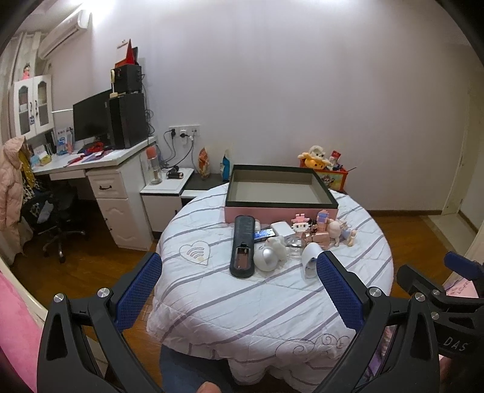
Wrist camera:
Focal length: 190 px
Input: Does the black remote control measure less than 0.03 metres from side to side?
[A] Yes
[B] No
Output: B
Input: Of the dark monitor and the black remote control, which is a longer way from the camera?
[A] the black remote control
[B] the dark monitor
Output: B
